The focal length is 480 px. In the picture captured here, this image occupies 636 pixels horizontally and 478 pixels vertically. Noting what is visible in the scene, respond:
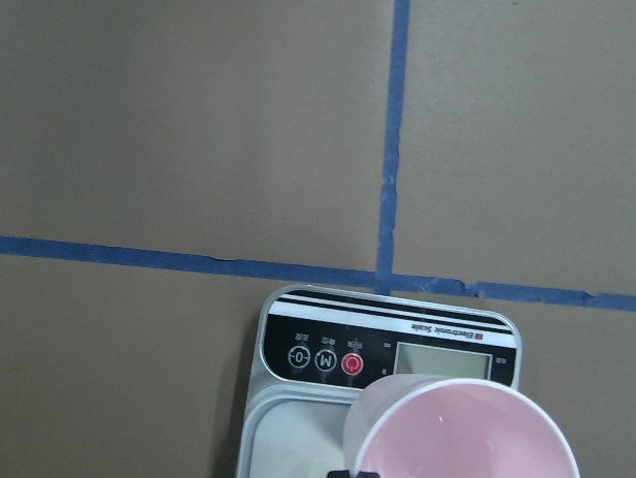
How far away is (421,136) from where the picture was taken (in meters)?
0.295

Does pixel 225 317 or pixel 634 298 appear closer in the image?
pixel 225 317

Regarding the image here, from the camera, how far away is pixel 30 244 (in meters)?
0.268

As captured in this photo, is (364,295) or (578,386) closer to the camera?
(364,295)

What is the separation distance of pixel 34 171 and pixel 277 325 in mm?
163

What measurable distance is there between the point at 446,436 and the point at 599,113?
22.6 centimetres

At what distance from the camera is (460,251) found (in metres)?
0.291

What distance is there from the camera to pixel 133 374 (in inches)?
10.51

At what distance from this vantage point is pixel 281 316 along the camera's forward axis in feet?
0.845

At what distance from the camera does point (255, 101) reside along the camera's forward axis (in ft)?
0.942

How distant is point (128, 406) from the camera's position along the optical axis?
265 millimetres

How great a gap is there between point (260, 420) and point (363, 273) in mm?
101

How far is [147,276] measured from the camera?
0.273 metres

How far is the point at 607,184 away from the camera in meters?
0.305

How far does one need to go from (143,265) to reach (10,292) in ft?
0.239

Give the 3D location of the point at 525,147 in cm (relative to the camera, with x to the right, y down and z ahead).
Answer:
(13.0, -5.8, 30.1)

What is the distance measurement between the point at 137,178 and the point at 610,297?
0.974 feet

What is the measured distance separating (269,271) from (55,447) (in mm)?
150

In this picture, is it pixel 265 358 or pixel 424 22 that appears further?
pixel 424 22

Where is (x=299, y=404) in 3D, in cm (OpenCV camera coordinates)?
(-0.9, 8.3, 24.2)

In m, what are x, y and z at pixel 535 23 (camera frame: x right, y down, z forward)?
(0.140, -0.139, 0.309)
